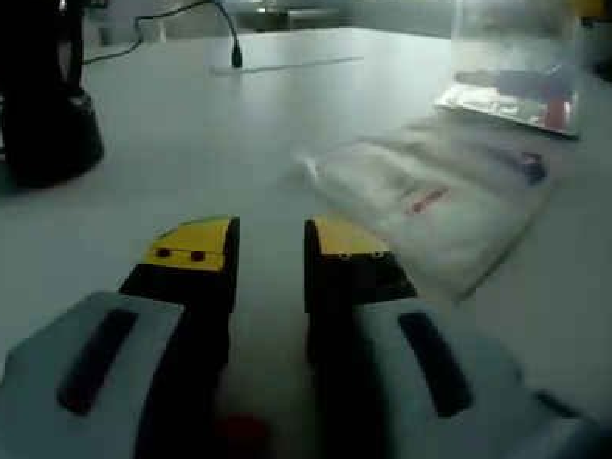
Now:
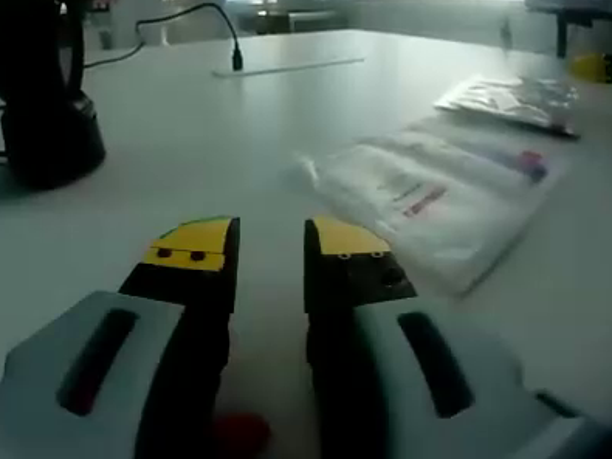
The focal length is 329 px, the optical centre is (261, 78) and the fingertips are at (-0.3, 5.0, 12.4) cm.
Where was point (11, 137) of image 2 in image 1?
[9, 133]
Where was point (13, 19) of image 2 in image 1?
[16, 13]
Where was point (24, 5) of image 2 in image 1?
[24, 1]
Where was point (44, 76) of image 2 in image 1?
[43, 72]
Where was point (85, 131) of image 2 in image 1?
[84, 127]
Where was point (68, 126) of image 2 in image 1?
[67, 122]
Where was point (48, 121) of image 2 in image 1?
[47, 118]
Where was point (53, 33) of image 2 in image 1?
[53, 29]
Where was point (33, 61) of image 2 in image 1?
[32, 57]
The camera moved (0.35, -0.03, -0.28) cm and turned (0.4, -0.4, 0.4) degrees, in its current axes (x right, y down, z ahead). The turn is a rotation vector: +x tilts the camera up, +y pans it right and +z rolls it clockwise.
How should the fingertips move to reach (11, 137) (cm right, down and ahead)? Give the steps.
In image 1: (9, 133)
Lens distortion: too large to triangulate
Depth by eye ≈ 17.9 cm
Right of the camera ≈ -17.6 cm
Down from the camera ≈ 4.2 cm
Offset = (right, down, depth) - fingertips = (-17.6, 4.2, 17.9) - (-0.3, 5.0, 12.4) = (-17.3, -0.8, 5.5) cm
Between the fingers? no
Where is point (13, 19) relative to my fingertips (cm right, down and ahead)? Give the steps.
In image 1: (16, 13)
Lens distortion: too large to triangulate
Depth by eye ≈ 16.7 cm
Right of the camera ≈ -16.2 cm
Down from the camera ≈ -3.8 cm
Offset = (right, down, depth) - fingertips = (-16.2, -3.8, 16.7) - (-0.3, 5.0, 12.4) = (-15.9, -8.8, 4.3) cm
Between the fingers? no
